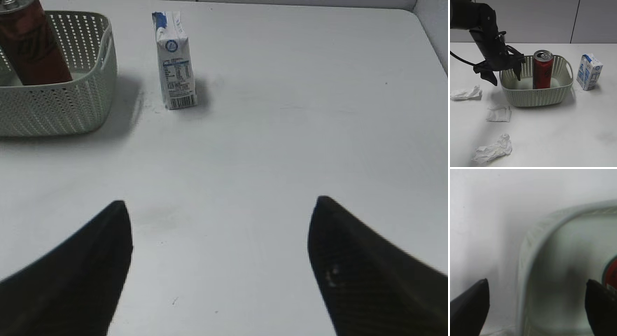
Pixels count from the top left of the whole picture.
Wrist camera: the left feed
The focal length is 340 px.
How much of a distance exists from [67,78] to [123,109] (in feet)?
0.255

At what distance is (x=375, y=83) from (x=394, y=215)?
228 mm

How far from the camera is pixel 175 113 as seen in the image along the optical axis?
46.1 cm

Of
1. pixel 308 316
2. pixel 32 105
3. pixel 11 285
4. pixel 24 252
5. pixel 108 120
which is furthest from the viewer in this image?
pixel 108 120

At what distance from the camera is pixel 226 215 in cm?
35.8

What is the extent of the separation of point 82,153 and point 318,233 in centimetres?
36.5

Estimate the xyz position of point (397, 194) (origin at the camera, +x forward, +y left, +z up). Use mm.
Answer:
(376, -186, -42)

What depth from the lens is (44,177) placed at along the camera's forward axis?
15.42 inches

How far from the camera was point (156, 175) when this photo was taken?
39.2 cm

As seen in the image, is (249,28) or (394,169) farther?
(249,28)

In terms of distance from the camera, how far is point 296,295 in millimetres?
307

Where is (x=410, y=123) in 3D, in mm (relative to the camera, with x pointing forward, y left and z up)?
(448, -239, 41)

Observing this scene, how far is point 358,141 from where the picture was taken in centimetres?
42.7

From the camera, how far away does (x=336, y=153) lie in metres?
0.415

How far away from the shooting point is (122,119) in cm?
45.4

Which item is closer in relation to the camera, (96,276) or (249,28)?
(96,276)

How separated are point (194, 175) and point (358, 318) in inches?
12.30
